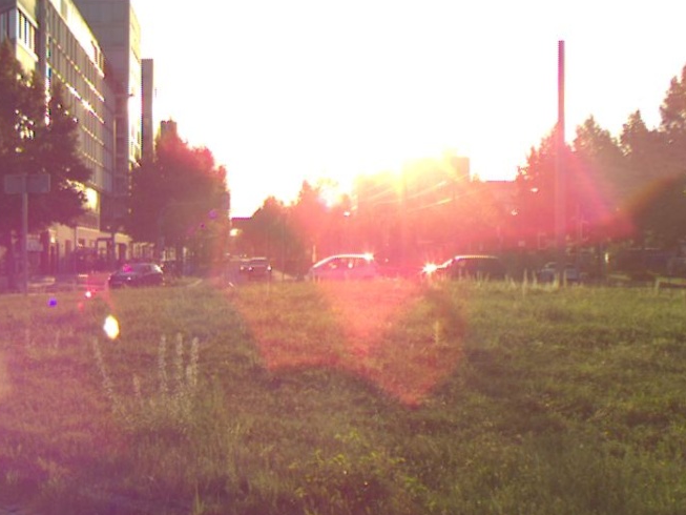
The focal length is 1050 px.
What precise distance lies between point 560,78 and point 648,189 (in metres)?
38.4

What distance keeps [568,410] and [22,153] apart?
1977 inches

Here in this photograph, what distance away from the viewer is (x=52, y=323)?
1606 centimetres

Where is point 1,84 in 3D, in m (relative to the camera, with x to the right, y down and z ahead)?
(-17.49, -8.63, 51.60)

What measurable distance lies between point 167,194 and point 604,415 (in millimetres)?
72559

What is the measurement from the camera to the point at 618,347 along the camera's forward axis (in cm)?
1216

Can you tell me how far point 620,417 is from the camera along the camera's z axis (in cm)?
766

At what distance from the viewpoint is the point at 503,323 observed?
49.3 ft

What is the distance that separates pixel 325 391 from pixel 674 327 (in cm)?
662

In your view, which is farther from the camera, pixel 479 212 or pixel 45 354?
pixel 479 212

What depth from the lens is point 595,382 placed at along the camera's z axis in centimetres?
880

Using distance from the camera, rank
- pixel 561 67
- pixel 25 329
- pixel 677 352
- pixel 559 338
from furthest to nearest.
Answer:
1. pixel 561 67
2. pixel 25 329
3. pixel 559 338
4. pixel 677 352

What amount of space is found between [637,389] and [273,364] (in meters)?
3.45

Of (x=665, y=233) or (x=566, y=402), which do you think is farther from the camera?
(x=665, y=233)

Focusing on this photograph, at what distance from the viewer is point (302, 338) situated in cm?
1327

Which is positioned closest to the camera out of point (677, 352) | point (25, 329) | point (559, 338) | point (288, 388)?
point (288, 388)

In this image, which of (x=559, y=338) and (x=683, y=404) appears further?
(x=559, y=338)

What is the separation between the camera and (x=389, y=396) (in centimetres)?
882

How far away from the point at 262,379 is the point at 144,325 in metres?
6.05

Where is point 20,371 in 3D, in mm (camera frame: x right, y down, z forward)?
(-3145, 1087, 9914)

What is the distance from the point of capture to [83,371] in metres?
10.1

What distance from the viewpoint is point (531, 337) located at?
12999 millimetres

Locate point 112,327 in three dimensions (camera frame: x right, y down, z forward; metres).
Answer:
(-3.37, 1.00, 15.04)
